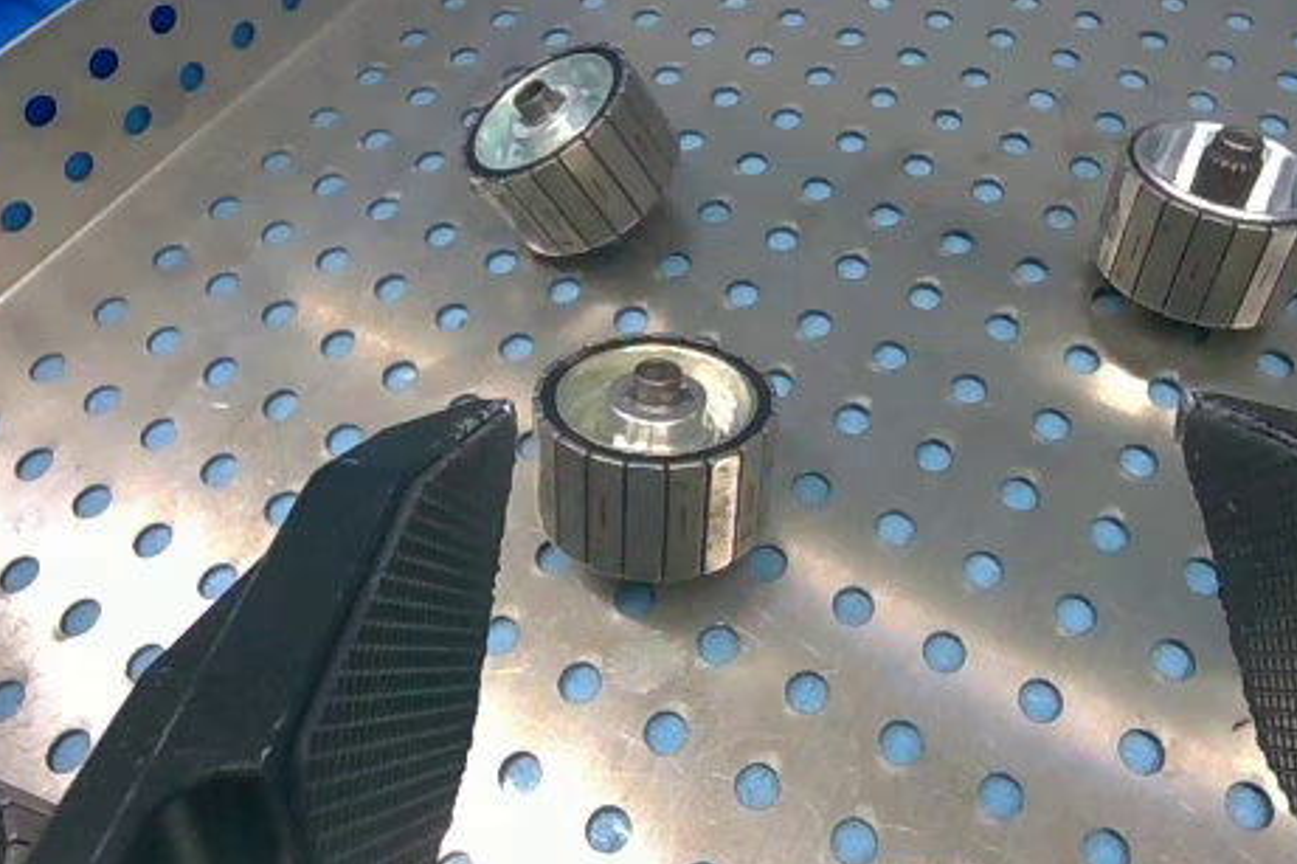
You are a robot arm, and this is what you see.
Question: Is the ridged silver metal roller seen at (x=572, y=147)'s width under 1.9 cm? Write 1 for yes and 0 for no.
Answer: 0

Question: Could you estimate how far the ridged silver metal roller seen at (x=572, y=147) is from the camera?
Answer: 0.213 m

